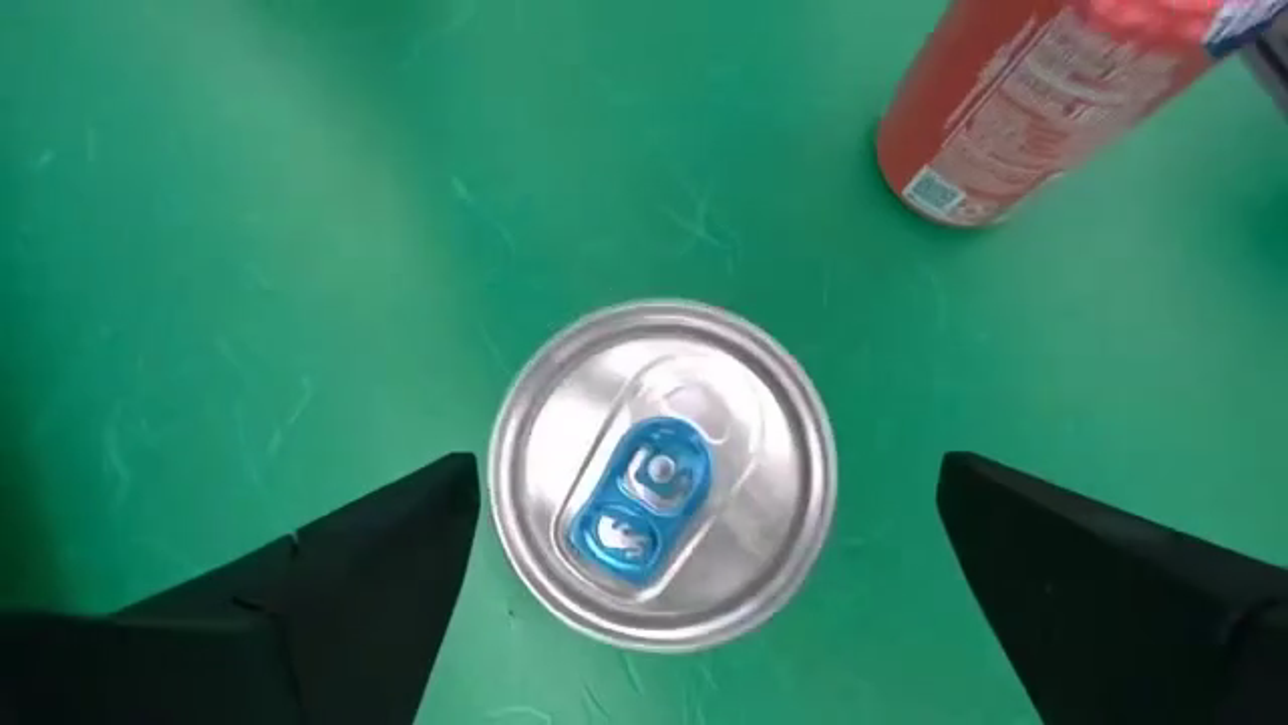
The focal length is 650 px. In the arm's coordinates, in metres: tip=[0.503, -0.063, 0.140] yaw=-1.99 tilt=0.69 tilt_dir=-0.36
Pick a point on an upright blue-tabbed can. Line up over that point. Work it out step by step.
Upright blue-tabbed can: at (665, 478)
Spot straight below the gripper: (710, 481)
Gap right in the image ≈ -0.007 m
Gap up in the image ≈ -0.001 m
Image right, in the arm's axes = (cos(yaw), sin(yaw)) = (cos(-1.99), sin(-1.99)) = (-0.407, -0.913)
Image up, in the arm's axes = (-sin(yaw), cos(yaw)) = (0.913, -0.407)
Move = gap right * image right + gap up * image up = -0.007 * (-0.407, -0.913) + (-0.001) * (0.913, -0.407) = (0.002, 0.007) m
Target = tip + move = (0.503, -0.063) + (0.002, 0.007) = (0.505, -0.056) m
Distance to move = sqrt(0.002^2 + 0.007^2) = 0.007 m
Already lined up (within 0.02 m)? 0.007 < 0.02, so yes
